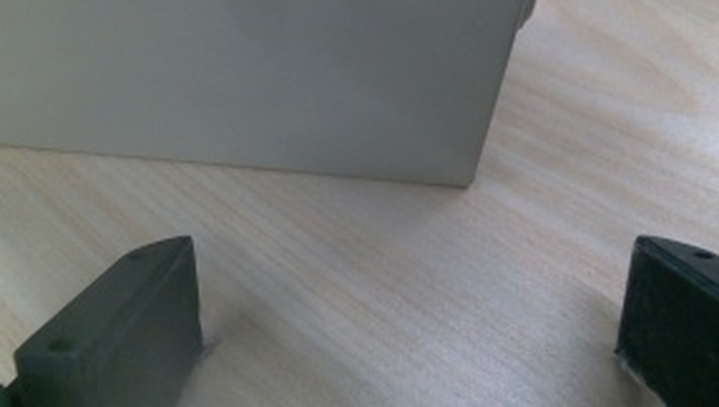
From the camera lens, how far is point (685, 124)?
5.31 inches

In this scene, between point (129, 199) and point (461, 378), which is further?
point (129, 199)

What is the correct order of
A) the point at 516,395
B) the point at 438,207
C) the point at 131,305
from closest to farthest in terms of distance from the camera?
the point at 131,305 → the point at 516,395 → the point at 438,207

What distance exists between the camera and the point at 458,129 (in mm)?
114

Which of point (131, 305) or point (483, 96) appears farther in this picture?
point (483, 96)

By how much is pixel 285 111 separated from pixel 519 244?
5.8 cm

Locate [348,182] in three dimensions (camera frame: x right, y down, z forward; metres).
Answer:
(-0.003, -0.005, 0.127)

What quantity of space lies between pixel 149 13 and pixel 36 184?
5.3cm

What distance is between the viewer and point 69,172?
5.11 inches

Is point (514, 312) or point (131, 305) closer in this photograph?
point (131, 305)

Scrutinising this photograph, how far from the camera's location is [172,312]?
3.15 inches

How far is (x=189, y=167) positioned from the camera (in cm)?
13.0

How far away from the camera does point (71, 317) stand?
6.6 cm

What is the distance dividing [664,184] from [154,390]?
0.379 feet

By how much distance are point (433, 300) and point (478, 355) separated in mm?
14

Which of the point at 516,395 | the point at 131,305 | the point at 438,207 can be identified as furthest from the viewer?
the point at 438,207

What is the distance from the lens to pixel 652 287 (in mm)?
82

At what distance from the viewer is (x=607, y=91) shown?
0.462ft

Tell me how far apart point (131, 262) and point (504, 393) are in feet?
0.229

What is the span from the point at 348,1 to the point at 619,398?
8.9 centimetres

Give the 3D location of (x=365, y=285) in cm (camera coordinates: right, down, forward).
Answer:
(0.1, 1.7, 11.3)

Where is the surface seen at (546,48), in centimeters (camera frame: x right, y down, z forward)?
(5.0, -4.1, 14.9)

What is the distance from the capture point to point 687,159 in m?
0.129
